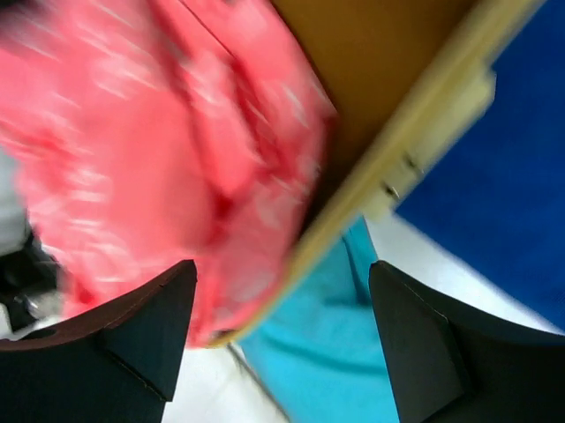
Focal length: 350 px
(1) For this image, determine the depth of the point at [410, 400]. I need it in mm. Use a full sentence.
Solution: From the lens, the point at [410, 400] is about 102 millimeters away.
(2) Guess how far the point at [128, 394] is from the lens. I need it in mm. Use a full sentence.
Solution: From where the picture was taken, the point at [128, 394] is about 84 millimeters away.
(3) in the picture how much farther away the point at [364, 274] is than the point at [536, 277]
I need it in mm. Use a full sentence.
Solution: The front-to-back separation from the point at [536, 277] back to the point at [364, 274] is 68 millimeters.
